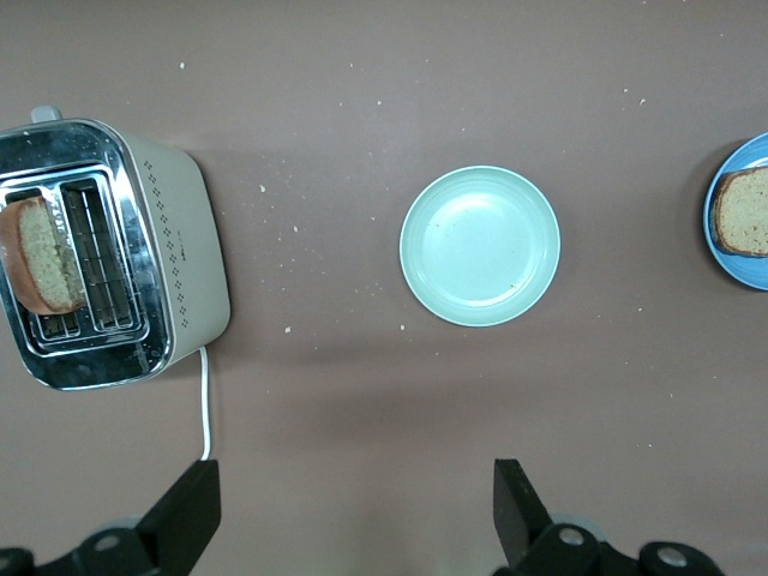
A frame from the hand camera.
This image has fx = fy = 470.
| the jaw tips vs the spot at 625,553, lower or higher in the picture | higher |
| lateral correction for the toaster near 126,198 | left |
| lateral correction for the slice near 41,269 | left |
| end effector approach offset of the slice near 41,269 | 23 cm |
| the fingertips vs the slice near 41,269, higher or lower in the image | lower |
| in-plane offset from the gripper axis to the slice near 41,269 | left: 29 cm, then up: 6 cm |
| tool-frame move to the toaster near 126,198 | left: 22 cm, then up: 12 cm, then forward: 26 cm |
